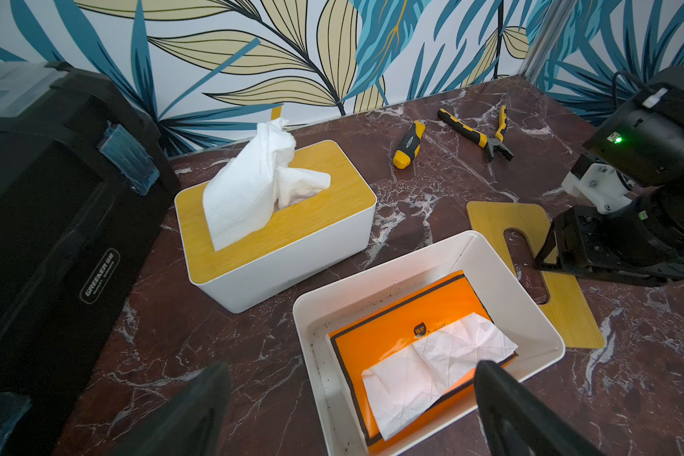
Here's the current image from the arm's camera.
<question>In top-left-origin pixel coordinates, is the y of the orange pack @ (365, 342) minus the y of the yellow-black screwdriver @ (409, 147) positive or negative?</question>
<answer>positive</answer>
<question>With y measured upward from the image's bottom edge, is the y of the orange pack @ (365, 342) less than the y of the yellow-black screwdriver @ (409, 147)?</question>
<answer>yes</answer>
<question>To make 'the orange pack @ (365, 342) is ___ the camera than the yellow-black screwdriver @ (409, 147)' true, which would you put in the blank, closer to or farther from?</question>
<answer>closer to</answer>
